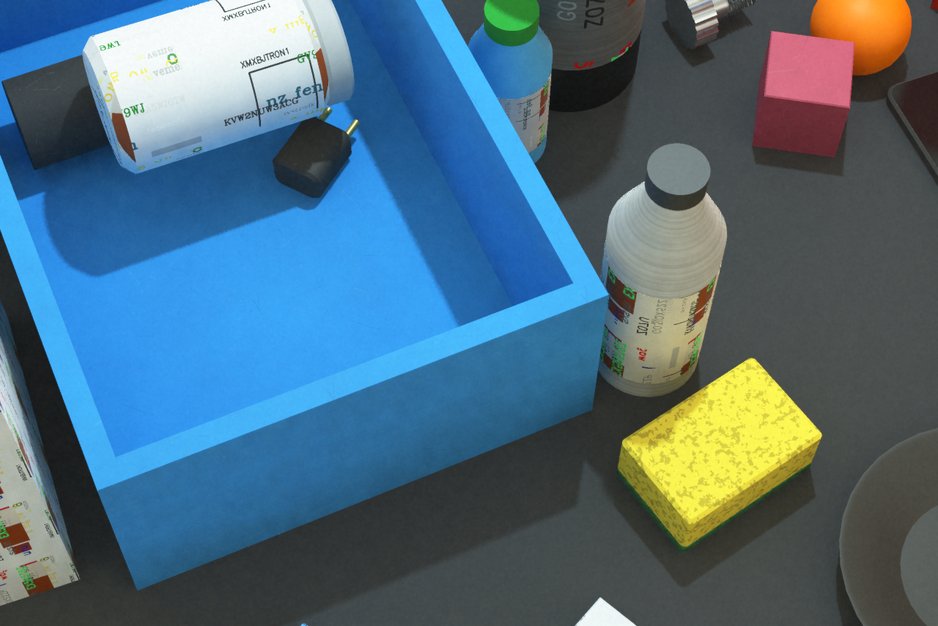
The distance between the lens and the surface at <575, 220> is 40.6 inches.
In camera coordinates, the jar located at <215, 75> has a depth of 37.4 inches.
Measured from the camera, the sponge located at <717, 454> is 35.9 inches away.
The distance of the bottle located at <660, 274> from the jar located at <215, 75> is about 10.5 inches.
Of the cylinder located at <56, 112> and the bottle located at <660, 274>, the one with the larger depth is the cylinder.
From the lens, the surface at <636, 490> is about 36.8 inches away.
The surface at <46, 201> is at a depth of 40.6 inches.
